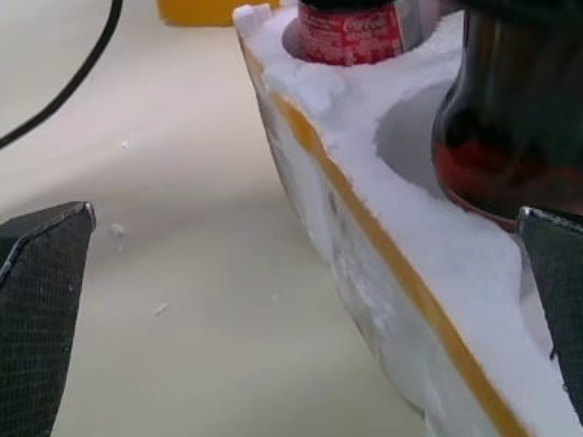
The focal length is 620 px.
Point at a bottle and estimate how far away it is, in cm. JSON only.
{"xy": [357, 17], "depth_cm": 24.0}
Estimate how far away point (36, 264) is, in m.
0.08
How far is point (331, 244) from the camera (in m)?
0.26
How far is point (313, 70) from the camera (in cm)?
22.9
